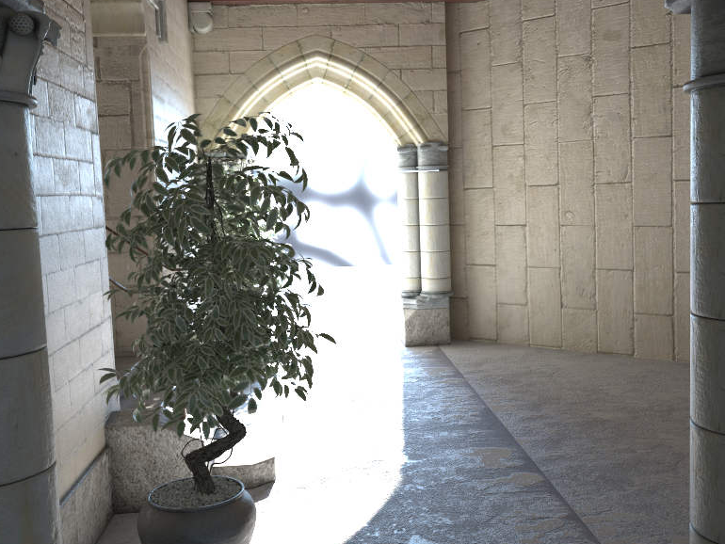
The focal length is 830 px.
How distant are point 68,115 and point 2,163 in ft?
6.10

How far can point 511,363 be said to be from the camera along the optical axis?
639 cm

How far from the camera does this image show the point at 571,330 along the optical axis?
680cm

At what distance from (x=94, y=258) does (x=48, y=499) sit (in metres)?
2.06

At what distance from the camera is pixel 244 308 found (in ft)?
8.63

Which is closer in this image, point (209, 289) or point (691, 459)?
point (691, 459)

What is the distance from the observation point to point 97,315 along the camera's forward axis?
356cm

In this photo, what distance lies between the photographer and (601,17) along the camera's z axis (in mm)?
6392

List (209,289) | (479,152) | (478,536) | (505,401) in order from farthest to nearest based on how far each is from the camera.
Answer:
(479,152)
(505,401)
(478,536)
(209,289)

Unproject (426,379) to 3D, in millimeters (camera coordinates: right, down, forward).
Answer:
(463, 773, 5959)

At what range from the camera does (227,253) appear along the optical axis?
8.86 ft

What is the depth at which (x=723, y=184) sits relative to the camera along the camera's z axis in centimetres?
161

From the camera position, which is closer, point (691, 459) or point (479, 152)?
point (691, 459)

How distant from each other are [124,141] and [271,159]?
3.97 meters

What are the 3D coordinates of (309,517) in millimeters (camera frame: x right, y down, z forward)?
(-222, 1025, 3481)

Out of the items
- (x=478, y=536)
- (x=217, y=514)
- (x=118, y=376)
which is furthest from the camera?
(x=118, y=376)

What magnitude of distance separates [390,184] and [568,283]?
9.34ft

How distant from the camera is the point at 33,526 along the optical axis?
1582 millimetres

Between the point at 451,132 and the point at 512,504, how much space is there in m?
4.48

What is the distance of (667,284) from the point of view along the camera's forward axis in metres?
6.24

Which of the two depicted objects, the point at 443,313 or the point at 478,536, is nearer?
the point at 478,536

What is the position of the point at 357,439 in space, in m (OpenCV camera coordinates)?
(-0.03, 0.92, 4.57)

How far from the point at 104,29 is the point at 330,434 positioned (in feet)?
8.79
